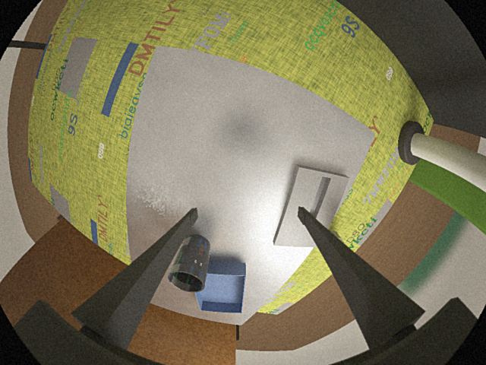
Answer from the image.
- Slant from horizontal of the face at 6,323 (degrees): 90°
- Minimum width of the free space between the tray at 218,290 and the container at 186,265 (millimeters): 16 millimetres
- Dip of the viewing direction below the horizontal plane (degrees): 68°
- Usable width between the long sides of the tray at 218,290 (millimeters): 107 millimetres
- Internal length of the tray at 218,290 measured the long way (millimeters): 180 millimetres
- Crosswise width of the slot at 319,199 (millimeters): 17 millimetres
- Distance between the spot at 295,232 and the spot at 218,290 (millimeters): 251 millimetres
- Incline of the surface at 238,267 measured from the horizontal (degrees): 90°
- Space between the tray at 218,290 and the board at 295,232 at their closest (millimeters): 76 millimetres
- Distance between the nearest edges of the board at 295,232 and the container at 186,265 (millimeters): 114 millimetres
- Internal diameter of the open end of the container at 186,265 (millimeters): 54 millimetres
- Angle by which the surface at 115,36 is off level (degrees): 0°
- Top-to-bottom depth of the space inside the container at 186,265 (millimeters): 83 millimetres
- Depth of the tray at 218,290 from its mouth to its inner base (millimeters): 32 millimetres
